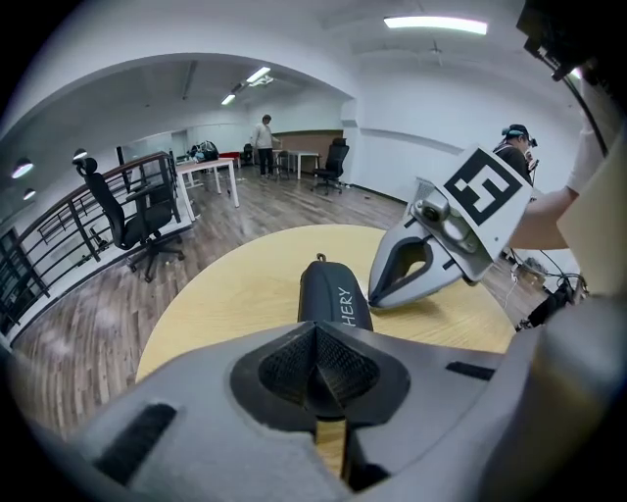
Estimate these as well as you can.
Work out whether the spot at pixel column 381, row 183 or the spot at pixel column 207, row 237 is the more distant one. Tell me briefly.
Farther: the spot at pixel column 381, row 183
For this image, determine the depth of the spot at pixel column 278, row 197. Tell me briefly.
Somewhere near 2.63 metres.
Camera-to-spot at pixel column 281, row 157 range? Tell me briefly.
Roughly 4.08 metres from the viewpoint.
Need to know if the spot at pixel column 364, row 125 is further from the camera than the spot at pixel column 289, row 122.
No.
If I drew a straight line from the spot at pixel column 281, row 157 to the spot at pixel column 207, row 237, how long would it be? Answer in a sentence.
It's about 3.77 metres.
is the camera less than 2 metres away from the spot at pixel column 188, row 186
No.
